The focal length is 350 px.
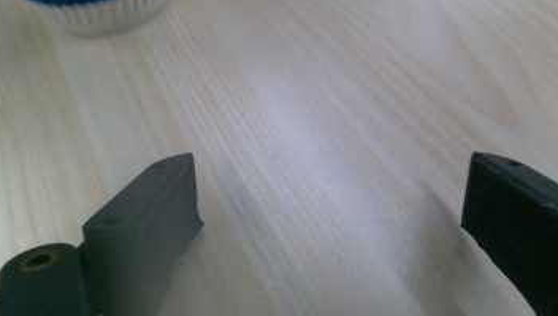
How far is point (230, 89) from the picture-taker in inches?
5.06

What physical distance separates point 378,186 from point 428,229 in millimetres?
20

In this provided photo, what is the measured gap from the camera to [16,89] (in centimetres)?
13.0

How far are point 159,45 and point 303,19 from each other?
60 millimetres

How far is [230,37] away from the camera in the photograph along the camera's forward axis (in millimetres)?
140

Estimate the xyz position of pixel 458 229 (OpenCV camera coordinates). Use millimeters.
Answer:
(56, 22, 104)

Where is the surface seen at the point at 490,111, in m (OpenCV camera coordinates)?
(0.078, -0.017, 0.122)

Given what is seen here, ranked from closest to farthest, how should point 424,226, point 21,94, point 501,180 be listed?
1. point 501,180
2. point 424,226
3. point 21,94

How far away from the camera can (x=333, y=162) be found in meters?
0.115

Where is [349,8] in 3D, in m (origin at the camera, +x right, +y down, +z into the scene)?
(0.031, -0.064, 0.146)

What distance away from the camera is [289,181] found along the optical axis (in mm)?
112

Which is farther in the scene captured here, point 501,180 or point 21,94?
point 21,94

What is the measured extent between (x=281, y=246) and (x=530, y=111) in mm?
104

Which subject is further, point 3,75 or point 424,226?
point 3,75

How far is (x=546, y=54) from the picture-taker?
0.436ft

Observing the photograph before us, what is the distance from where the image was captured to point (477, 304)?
0.095m

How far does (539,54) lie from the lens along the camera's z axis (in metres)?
0.133

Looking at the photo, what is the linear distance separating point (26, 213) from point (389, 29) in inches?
5.72

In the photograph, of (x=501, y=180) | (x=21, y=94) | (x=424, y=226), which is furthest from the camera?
(x=21, y=94)

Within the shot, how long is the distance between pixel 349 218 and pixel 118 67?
0.102 meters

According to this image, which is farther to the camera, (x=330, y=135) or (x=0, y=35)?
(x=0, y=35)

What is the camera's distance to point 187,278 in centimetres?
10.0

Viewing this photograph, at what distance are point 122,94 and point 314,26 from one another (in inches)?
3.13
